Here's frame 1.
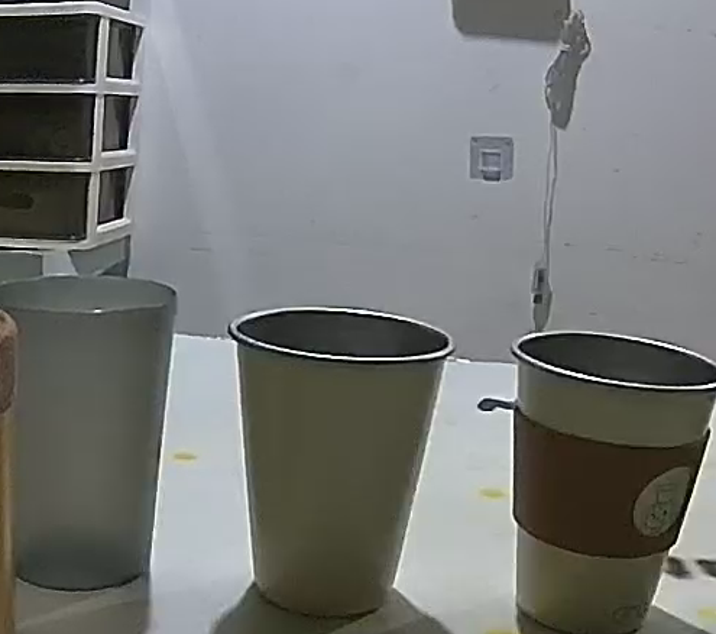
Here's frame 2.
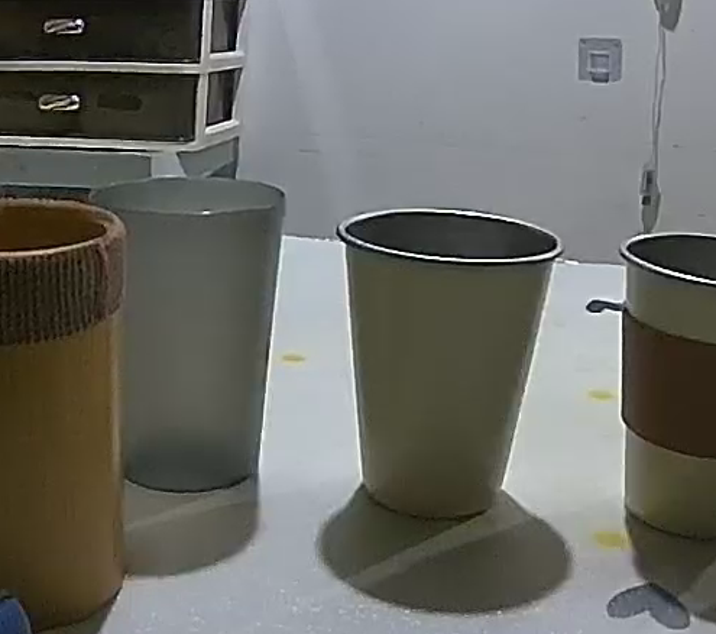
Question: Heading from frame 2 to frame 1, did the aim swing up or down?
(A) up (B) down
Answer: A

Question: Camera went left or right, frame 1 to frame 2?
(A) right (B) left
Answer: B

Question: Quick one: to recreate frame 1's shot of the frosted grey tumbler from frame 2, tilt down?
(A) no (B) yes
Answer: A

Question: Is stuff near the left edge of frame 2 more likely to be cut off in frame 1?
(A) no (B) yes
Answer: B

